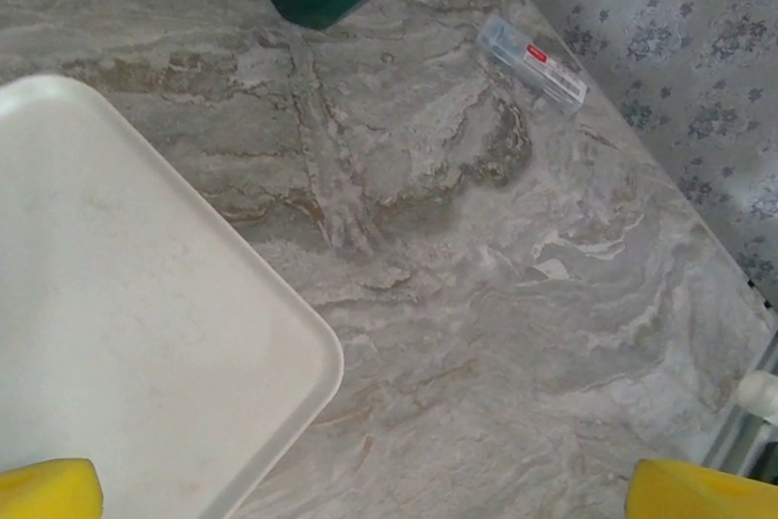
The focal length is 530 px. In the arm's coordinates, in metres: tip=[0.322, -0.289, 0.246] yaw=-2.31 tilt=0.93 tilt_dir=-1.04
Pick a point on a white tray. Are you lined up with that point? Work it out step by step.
White tray: pixel (94, 318)
Spot straight below the gripper: (209, 517)
Gap right in the image: about -0.075 m
Gap up in the image: about 0.102 m
Image right, in the arm's axes = (cos(yaw), sin(yaw)) = (cos(-2.31), sin(-2.31)) = (-0.674, -0.739)
Image up, in the arm's axes = (-sin(yaw), cos(yaw)) = (0.739, -0.674)
Move = gap right * image right + gap up * image up = -0.075 * (-0.674, -0.739) + 0.102 * (0.739, -0.674) = (0.126, -0.013) m
Target = tip + move = (0.322, -0.289) + (0.126, -0.013) = (0.448, -0.302) m
Distance to move = sqrt(0.126^2 + (-0.013)^2) = 0.127 m
Lined up (within 0.02 m)? 0.127 >= 0.02, so no
